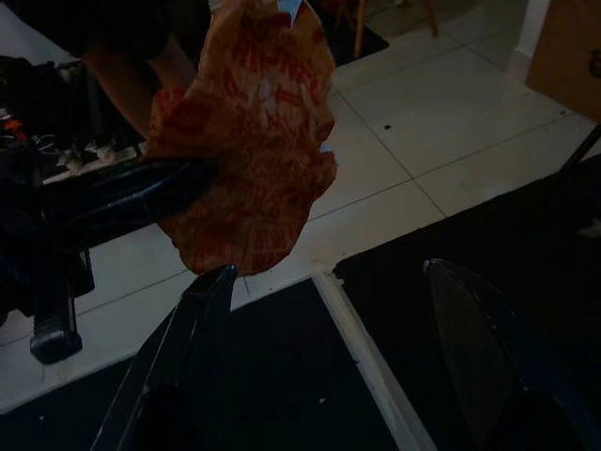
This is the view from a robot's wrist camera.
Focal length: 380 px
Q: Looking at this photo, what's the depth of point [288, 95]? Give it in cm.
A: 18.1 centimetres.
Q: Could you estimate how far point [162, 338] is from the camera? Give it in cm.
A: 7.7 centimetres.
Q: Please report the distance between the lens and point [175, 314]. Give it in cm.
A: 8.4 centimetres.
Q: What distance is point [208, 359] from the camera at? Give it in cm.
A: 8.2 centimetres.
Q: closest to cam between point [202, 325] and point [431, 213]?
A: Point [202, 325].
